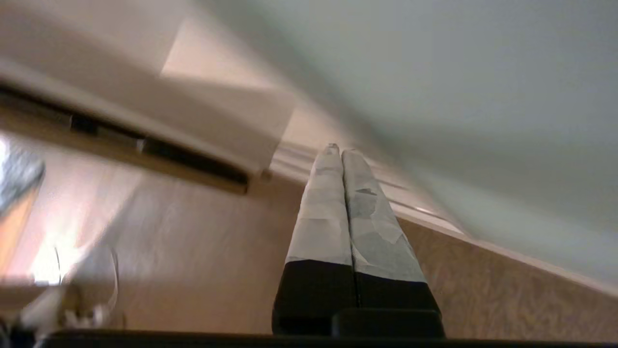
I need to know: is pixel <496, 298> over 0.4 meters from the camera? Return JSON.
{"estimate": true}

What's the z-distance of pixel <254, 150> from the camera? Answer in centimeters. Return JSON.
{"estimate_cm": 98}

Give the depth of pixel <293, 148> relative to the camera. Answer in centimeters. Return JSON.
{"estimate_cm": 102}

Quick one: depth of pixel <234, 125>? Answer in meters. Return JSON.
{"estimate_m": 0.89}

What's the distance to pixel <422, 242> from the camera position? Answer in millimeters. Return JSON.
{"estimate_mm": 817}

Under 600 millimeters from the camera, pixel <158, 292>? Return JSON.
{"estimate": false}

